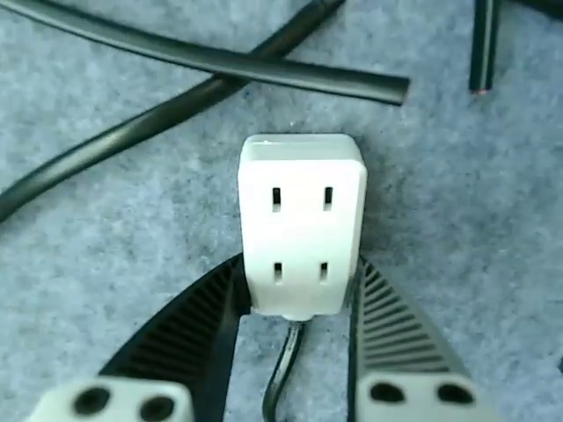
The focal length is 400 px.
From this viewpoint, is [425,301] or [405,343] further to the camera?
[425,301]

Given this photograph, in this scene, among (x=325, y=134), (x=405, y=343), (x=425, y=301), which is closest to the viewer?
(x=405, y=343)

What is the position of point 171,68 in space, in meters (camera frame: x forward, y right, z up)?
(0.110, -0.030, 0.040)

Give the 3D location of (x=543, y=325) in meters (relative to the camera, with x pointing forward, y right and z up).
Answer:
(0.152, 0.100, -0.043)

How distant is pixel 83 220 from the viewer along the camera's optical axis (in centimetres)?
12.8

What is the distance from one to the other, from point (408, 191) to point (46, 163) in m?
0.109

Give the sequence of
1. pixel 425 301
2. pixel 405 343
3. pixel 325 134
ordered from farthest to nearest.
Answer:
pixel 425 301
pixel 325 134
pixel 405 343

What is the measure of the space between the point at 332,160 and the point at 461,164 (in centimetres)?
4.7

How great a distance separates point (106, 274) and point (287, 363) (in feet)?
0.240

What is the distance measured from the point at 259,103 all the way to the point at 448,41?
54 millimetres

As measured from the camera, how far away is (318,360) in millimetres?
155

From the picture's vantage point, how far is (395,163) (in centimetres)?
12.3

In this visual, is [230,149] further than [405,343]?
Yes

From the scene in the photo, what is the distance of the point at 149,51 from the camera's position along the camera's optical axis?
4.04 inches

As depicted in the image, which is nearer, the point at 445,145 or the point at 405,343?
the point at 405,343

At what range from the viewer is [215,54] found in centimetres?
10.2

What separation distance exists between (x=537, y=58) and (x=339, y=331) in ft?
0.355

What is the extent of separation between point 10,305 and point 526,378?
20.2cm

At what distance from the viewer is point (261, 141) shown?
0.367 ft

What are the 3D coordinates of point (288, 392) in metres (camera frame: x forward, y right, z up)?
(0.163, 0.002, -0.073)

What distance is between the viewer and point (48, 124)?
0.115m

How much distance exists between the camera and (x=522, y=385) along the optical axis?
0.166 metres

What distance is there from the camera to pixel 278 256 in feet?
0.379
